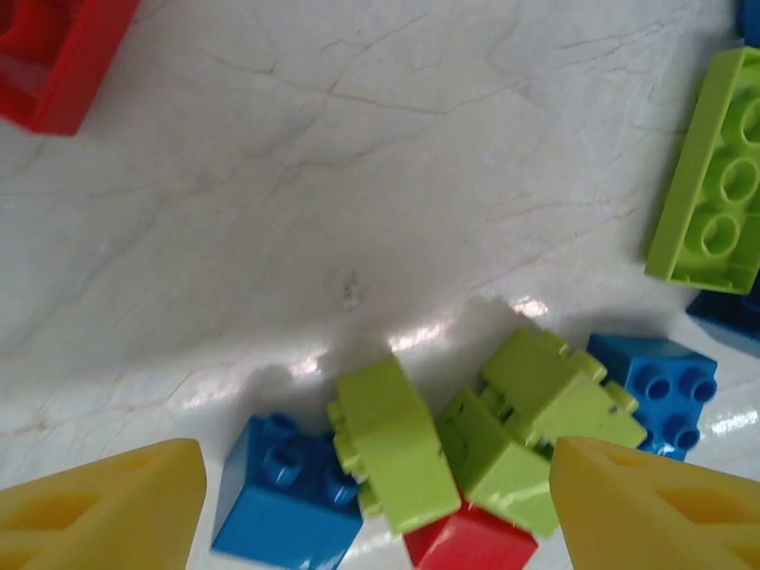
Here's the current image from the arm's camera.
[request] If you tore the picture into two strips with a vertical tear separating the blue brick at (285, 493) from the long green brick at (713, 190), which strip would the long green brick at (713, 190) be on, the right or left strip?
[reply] right
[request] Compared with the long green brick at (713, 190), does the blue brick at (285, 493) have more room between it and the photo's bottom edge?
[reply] no
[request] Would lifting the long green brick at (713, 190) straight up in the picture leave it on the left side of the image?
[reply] no
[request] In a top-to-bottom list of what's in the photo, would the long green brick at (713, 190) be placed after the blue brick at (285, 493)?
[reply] no
